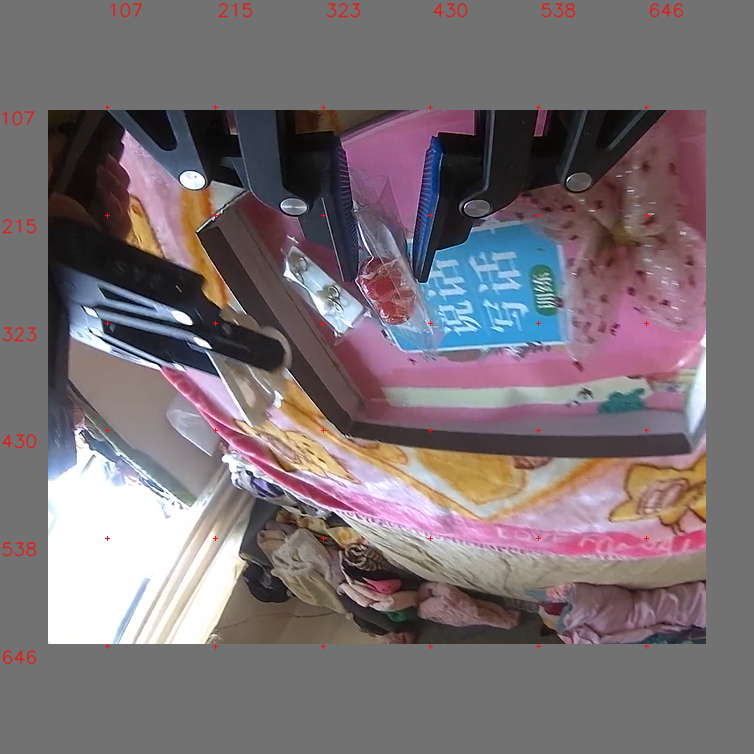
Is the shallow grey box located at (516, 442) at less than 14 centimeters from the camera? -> No
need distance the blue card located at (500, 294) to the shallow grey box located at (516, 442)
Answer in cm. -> 12.0
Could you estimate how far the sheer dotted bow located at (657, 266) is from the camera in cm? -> 9.8
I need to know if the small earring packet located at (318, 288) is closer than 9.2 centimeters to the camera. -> No
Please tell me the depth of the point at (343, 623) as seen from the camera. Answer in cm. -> 180.4
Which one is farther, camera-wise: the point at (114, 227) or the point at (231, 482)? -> point at (231, 482)
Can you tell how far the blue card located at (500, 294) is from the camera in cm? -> 17.3
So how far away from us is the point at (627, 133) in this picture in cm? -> 4.0
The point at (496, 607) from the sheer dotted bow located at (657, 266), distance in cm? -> 162.5
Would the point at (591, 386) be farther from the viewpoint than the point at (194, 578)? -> No
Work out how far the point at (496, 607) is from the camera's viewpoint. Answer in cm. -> 119.9
